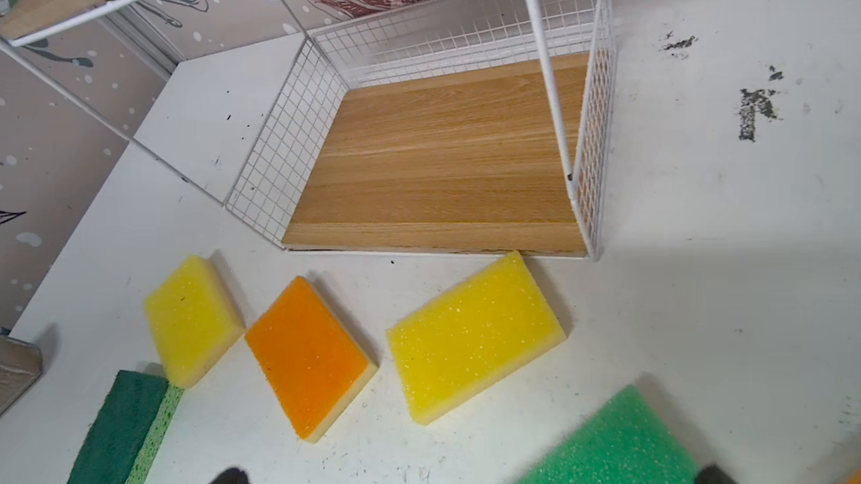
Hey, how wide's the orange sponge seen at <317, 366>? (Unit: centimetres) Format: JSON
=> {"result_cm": 7.0}
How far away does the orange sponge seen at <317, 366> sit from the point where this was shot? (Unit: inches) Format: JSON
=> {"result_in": 13.6}
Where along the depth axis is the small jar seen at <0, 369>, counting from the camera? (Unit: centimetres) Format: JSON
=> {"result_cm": 46.6}
